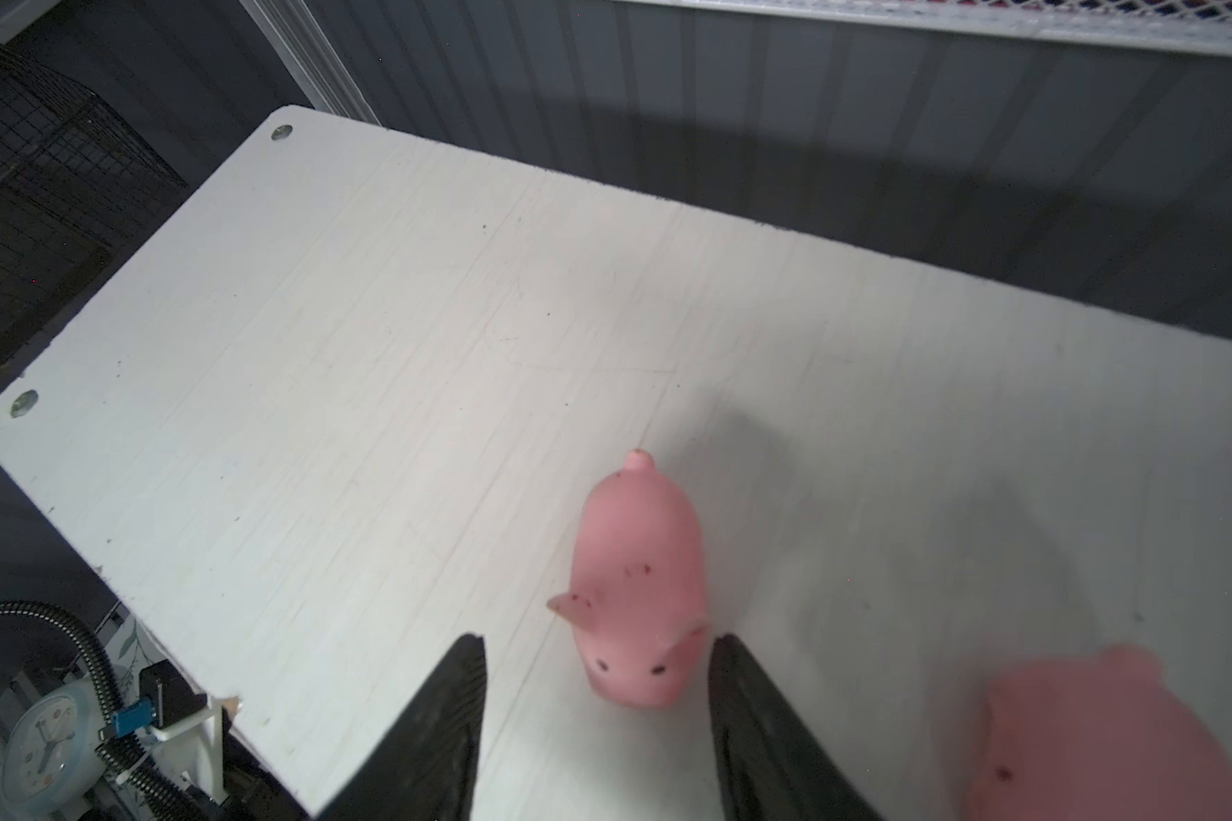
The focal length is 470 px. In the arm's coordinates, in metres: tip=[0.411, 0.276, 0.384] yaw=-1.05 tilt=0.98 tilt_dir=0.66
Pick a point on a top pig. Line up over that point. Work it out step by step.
Top pig: pixel (634, 564)
Spot straight below the gripper: (593, 660)
Offset right in the picture ≈ 0.009 m
Offset up in the picture ≈ 0.016 m
Picture right, in the arm's axes = (cos(yaw), sin(yaw)) = (cos(-1.05), sin(-1.05)) = (0.498, -0.867)
Picture up, in the arm's axes = (-sin(yaw), cos(yaw)) = (0.867, 0.498)
Move = offset right × picture right + offset up × picture up = 0.009 × (0.498, -0.867) + 0.016 × (0.867, 0.498) = (0.018, 0.000) m
New position = tip + move = (0.411, 0.276) + (0.018, 0.000) = (0.429, 0.276) m
Distance to move = √(0.018² + 0.000²) = 0.018 m
Already lined up (within 0.02 m)? 0.018 < 0.02, so yes
